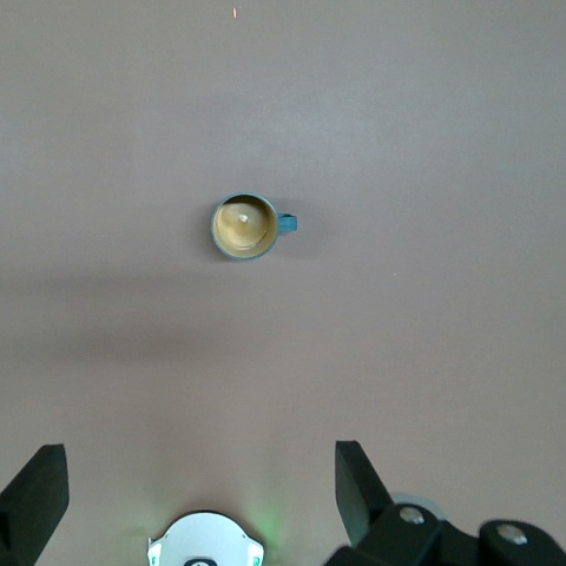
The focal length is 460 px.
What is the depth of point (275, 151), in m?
0.616
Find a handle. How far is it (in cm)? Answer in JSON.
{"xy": [288, 221], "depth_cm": 61.4}
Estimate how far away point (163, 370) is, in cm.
68.3
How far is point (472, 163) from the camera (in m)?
0.614
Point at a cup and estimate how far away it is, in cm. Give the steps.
Pixel: (245, 223)
Opposite edges: (219, 247), (271, 205)
Span in pixels = √((271 − 219)² + (247 − 205)²) = 67 px
Real span ≈ 9.0 cm
Distance from the camera = focal length × real span ÷ span in pixels = 460 × 9.0 ÷ 67 = 61.8 cm
